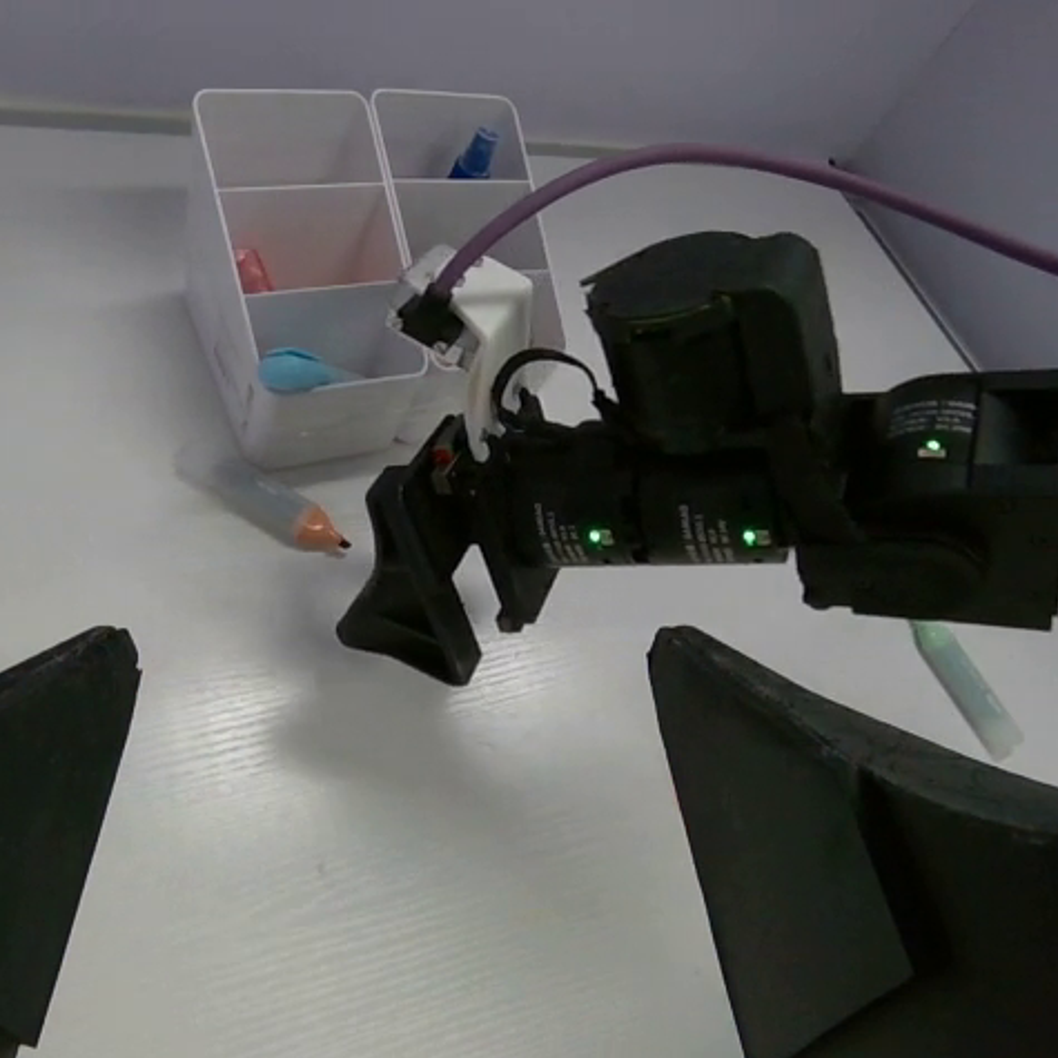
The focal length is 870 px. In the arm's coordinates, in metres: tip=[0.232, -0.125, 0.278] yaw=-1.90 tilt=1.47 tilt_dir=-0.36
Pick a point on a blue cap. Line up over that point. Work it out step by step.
Blue cap: pixel (475, 165)
Where the gripper would land: (232, 922)
Gap right in the picture ≈ 0.083 m
Gap up in the picture ≈ 0.391 m
Picture right, in the arm's axes = (cos(yaw), sin(yaw)) = (cos(-1.90), sin(-1.90)) = (-0.323, -0.946)
Picture up, in the arm's axes = (-sin(yaw), cos(yaw)) = (0.946, -0.323)
Move = gap right × picture right + gap up × picture up = 0.083 × (-0.323, -0.946) + 0.391 × (0.946, -0.323) = (0.343, -0.205) m
New position = tip + move = (0.232, -0.125) + (0.343, -0.205) = (0.575, -0.330) m
Distance to move = √(0.343² + (-0.205)²) = 0.400 m
Lined up already (within 0.02 m)? 0.400 ≥ 0.02, so no
